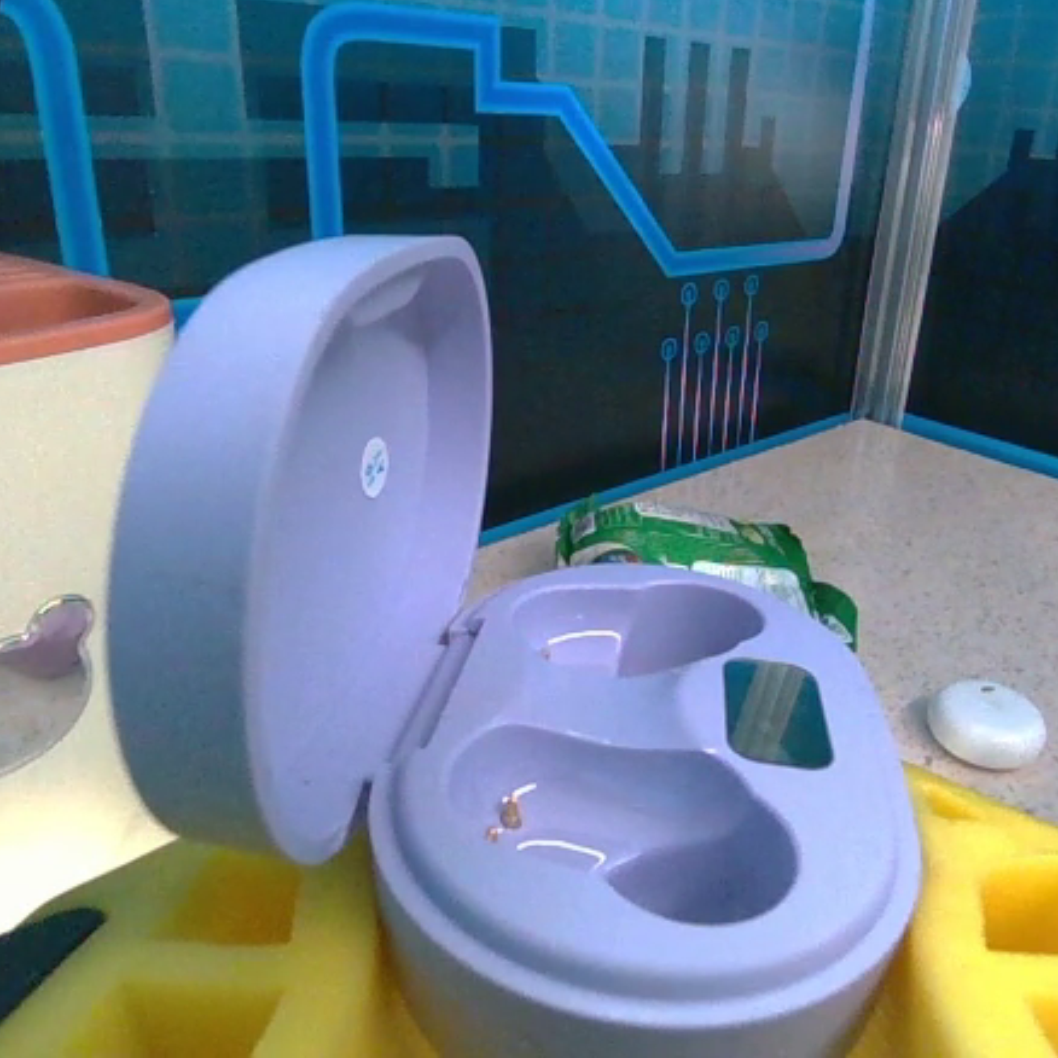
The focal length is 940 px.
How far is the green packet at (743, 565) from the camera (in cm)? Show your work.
Actual size ~ 15.9 cm
Opposite edges: (563, 515), (847, 595)
Size in the image = sqrt((847 - 563)**2 + (595 - 515)**2) = 295 px
Depth = focal length * actual size / size in the image = 940 * 15.9 / 295 = 50.7 cm
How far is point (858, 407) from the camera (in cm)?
90.3
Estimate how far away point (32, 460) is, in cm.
21.0
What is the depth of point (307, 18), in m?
0.444
